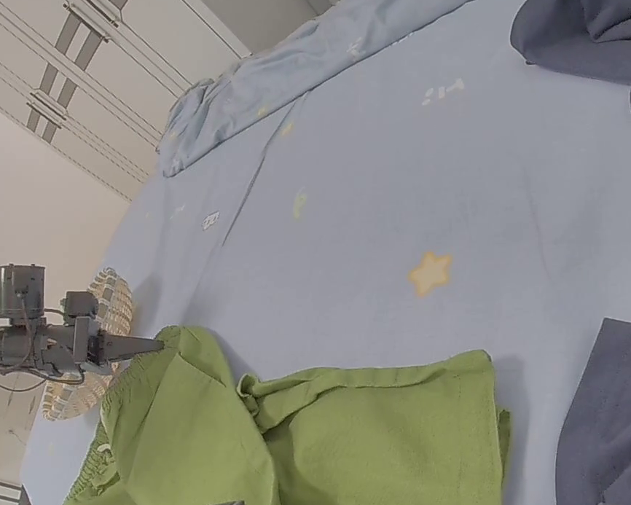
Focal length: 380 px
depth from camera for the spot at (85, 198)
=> 2.438 m
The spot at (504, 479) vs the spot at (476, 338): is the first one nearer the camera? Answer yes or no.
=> Yes
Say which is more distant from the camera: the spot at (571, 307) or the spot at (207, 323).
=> The spot at (207, 323)
